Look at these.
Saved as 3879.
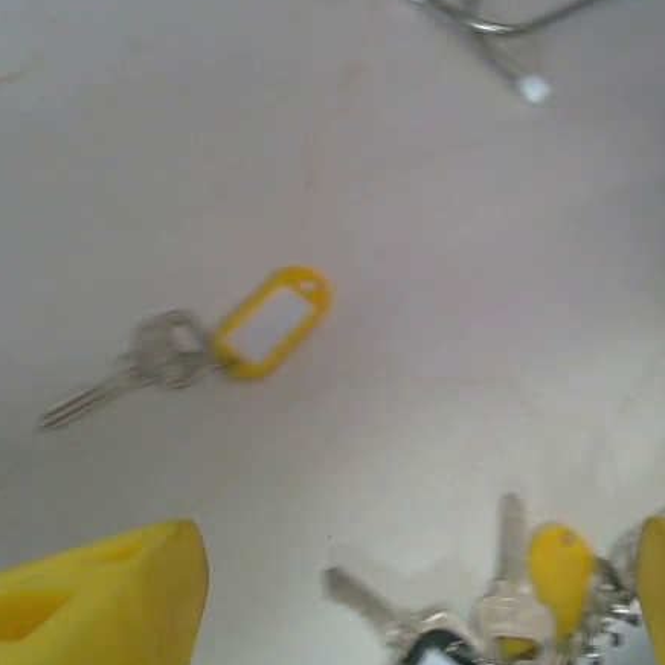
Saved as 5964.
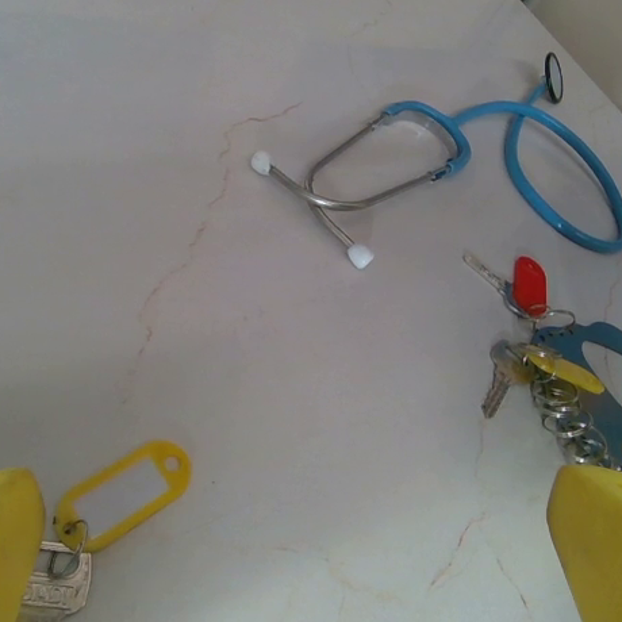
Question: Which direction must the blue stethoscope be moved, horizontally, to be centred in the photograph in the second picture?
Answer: Left.

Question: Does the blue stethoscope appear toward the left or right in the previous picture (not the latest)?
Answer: Right.

